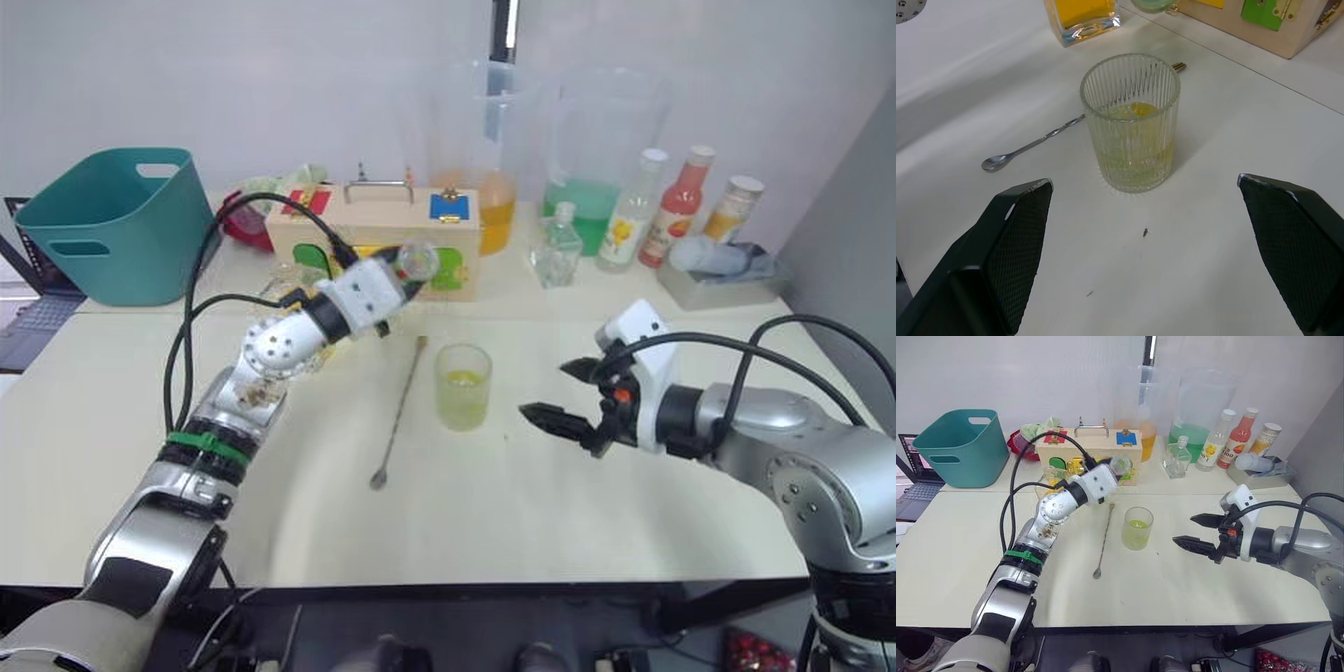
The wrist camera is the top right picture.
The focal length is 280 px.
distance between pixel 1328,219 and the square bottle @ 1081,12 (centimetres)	37.3
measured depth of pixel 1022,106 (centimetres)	31.7
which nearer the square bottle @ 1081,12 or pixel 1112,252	pixel 1112,252
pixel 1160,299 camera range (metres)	0.194
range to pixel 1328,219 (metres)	0.065
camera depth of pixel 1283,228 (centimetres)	7.6
